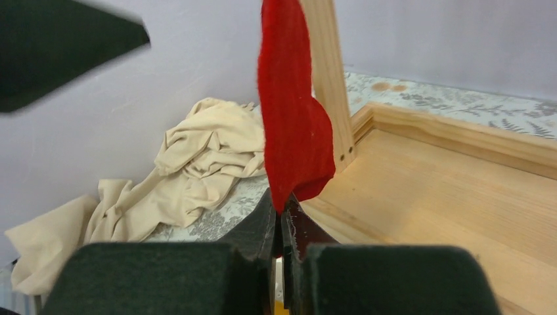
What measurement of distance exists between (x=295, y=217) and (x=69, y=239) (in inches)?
19.52

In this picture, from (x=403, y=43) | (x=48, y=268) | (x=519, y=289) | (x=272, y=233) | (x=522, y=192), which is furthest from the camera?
(x=403, y=43)

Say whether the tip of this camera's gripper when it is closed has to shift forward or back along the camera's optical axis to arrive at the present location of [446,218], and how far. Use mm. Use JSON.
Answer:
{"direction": "forward", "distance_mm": 196}

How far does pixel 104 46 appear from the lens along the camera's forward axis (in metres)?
0.126

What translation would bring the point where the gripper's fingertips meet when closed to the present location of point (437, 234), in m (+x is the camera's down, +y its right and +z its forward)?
(0.069, 0.186, 0.184)

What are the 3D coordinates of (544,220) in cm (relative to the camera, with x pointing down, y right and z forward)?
(6.6, 29.2, 31.2)

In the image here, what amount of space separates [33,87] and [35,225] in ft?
1.435

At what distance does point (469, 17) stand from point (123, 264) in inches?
24.47

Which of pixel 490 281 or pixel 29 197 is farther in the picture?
pixel 29 197

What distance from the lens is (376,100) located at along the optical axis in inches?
23.10

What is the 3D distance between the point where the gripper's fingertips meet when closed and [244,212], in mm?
315

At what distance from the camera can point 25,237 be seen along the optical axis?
42.4 centimetres

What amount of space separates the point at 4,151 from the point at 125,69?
23.7cm

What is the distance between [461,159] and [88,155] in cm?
65.0

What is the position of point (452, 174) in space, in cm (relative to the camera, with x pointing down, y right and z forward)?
(1.9, 23.8, 39.2)

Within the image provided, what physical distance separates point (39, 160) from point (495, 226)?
2.301 ft

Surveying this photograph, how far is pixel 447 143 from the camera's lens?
1.381 feet

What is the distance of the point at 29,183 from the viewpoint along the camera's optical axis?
0.501 m

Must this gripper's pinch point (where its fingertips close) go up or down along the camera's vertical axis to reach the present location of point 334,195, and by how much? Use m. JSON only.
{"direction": "down", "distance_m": 0.033}

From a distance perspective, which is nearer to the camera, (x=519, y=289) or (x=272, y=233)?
(x=272, y=233)

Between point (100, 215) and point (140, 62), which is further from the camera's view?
point (140, 62)

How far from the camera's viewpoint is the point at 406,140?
0.466 m

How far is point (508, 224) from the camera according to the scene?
32.0cm

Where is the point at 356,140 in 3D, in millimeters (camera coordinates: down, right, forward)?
(-35, 129, 485)

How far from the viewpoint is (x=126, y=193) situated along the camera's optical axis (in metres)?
0.524

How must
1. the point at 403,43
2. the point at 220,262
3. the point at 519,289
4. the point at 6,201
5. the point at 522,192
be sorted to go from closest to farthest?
the point at 220,262, the point at 519,289, the point at 522,192, the point at 6,201, the point at 403,43

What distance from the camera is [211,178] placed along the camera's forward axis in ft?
1.609
